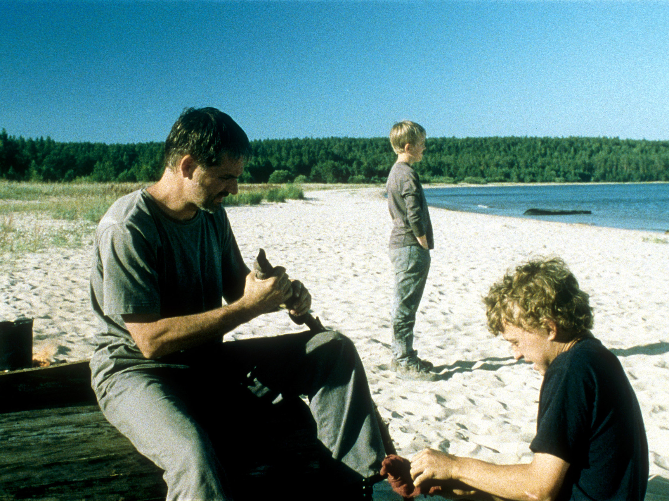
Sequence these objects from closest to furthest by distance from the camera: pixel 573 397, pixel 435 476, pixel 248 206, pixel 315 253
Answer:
pixel 573 397 < pixel 435 476 < pixel 315 253 < pixel 248 206

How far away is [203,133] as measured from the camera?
2084mm

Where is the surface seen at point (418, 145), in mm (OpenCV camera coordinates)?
(675, -842, 4026)

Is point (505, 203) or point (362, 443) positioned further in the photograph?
point (505, 203)

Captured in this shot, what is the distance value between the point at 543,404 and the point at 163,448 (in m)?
1.19

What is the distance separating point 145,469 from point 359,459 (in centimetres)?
80

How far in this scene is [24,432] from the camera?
6.47 feet

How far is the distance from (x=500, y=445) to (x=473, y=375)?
3.76ft

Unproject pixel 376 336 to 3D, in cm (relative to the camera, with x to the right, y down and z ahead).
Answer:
(43, 89, 518)

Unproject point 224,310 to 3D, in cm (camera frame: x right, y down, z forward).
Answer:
(-42, 23, 190)

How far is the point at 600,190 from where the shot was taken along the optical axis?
8010cm

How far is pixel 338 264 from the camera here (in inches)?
361

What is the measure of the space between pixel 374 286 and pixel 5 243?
24.4 ft

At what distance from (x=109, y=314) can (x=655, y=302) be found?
22.5ft

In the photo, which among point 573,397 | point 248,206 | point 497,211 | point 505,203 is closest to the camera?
point 573,397

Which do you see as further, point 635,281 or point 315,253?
point 315,253

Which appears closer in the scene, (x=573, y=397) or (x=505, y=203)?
(x=573, y=397)

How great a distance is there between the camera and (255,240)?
1206 centimetres

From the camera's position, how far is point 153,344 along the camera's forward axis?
1.83 meters

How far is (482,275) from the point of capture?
834 centimetres

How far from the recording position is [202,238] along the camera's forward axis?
2.25m

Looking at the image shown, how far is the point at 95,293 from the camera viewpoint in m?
2.01

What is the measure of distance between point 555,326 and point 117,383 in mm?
1557
